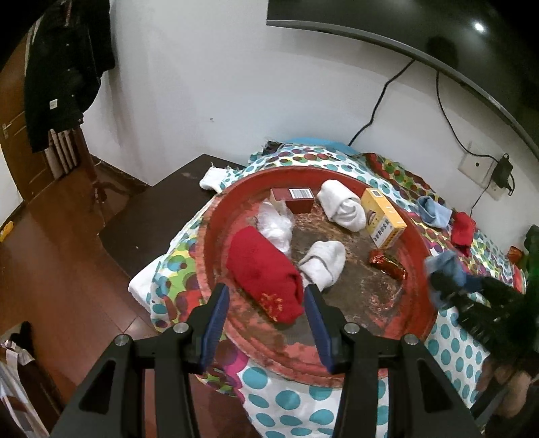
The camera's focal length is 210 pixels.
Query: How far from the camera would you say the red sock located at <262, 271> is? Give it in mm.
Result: About 180 millimeters from the camera.
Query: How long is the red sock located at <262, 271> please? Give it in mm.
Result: 98 millimeters or so.
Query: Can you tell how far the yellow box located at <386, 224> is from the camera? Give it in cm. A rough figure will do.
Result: 26 centimeters from the camera.
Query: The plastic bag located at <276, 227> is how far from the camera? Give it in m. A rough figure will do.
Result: 0.25 meters.
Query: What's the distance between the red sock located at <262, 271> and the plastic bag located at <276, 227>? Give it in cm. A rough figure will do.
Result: I get 8 centimeters.
